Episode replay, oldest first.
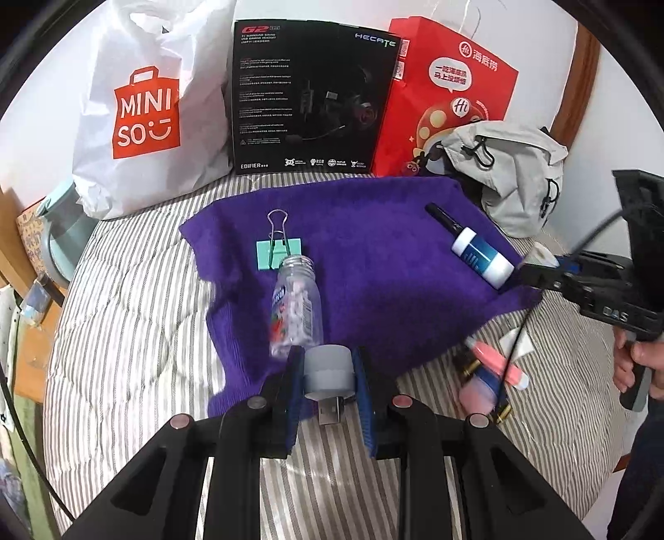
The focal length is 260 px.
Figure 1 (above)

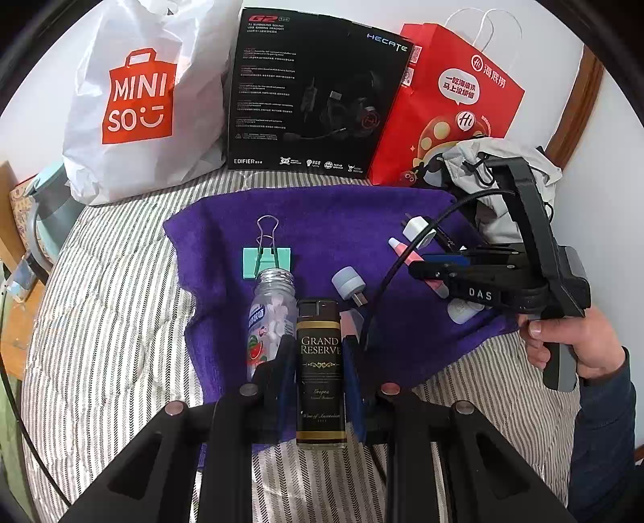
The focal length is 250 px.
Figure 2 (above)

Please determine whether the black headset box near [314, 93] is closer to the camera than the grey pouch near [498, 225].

Yes.

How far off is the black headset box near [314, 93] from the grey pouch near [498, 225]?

32.8 cm.

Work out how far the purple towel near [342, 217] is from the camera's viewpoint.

27.9 cm.

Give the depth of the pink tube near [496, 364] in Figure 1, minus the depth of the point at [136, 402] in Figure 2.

6.2 cm.

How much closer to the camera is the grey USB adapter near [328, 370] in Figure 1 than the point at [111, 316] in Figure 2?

6.0 cm.

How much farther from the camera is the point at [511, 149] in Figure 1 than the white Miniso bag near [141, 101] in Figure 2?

11.0 cm.

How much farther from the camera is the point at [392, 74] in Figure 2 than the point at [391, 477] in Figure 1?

8.1 cm.

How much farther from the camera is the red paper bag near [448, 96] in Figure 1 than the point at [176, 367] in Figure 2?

9.9 cm.

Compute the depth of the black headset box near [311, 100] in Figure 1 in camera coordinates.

26.5 cm.

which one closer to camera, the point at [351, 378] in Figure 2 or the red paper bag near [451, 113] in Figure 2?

The point at [351, 378] in Figure 2.

